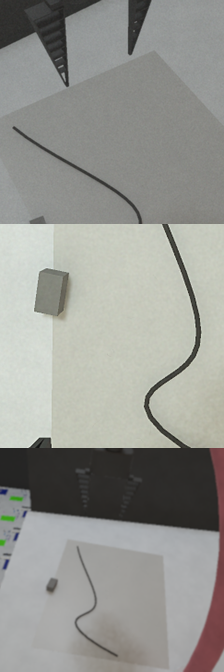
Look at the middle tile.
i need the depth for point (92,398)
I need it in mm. Depth: 414 mm.
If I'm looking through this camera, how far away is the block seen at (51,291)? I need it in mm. The depth is 361 mm.
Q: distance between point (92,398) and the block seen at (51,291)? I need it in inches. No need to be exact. That's roughly 5 in.
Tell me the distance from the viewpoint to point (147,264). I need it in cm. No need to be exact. Close to 36 cm.
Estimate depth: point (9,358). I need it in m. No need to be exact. 0.41 m.
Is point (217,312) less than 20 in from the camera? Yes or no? yes
